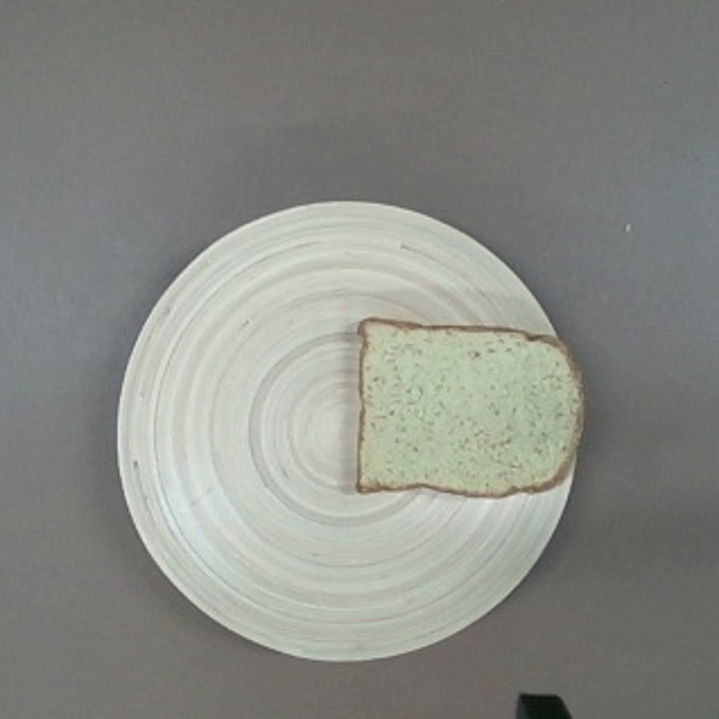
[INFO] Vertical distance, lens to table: 61cm.
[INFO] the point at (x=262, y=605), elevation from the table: 2cm.
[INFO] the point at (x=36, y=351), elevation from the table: 0cm.
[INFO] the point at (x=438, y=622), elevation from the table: 3cm.
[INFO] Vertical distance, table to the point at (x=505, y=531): 4cm.
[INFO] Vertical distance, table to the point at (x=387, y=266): 3cm.
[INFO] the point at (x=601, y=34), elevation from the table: 0cm.
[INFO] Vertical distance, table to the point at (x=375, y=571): 2cm.
